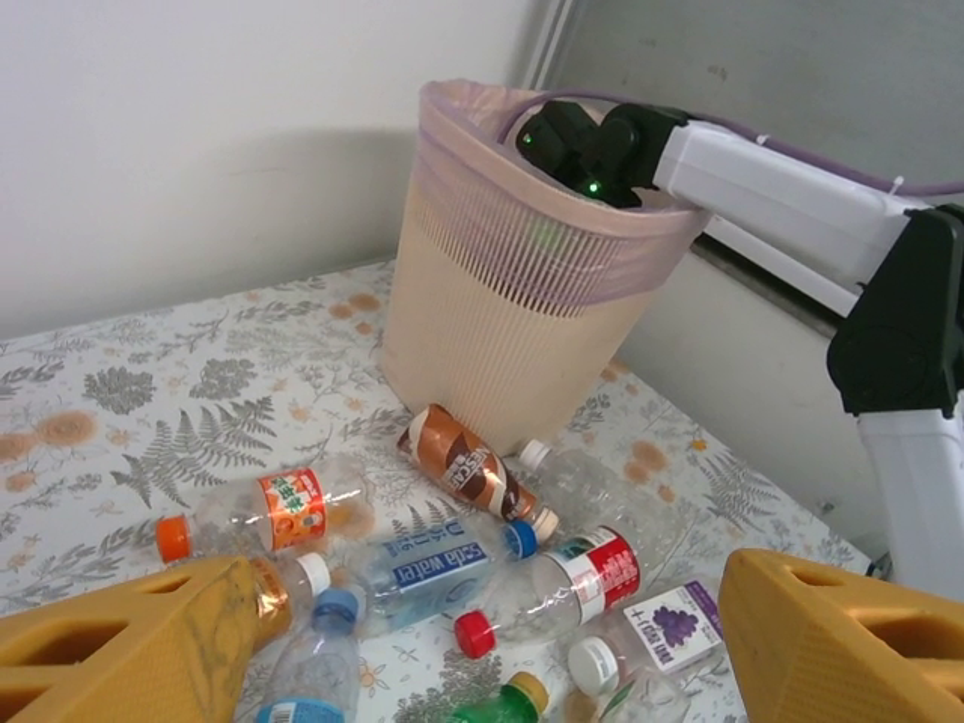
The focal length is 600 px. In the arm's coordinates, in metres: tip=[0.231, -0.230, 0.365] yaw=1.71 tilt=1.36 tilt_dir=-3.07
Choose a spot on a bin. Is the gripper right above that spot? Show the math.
Bin: pixel (497, 302)
Where the gripper would land: below the image
Offset right in the image ~ 0.064 m
Offset up in the image ~ 0.368 m
Image right, in the arm's axes = (cos(yaw), sin(yaw)) = (cos(1.71), sin(1.71)) = (-0.139, 0.990)
Image up, in the arm's axes = (-sin(yaw), cos(yaw)) = (-0.990, -0.139)
Move = offset right * image right + offset up * image up = 0.064 * (-0.139, 0.990) + 0.368 * (-0.990, -0.139) = (-0.373, 0.012) m
New position = tip + move = (0.231, -0.230) + (-0.373, 0.012) = (-0.142, -0.218) m
Length of the move = sqrt((-0.373)**2 + 0.012**2) = 0.373 m
Lined up (within 0.02 m)? 0.373 >= 0.02, so no
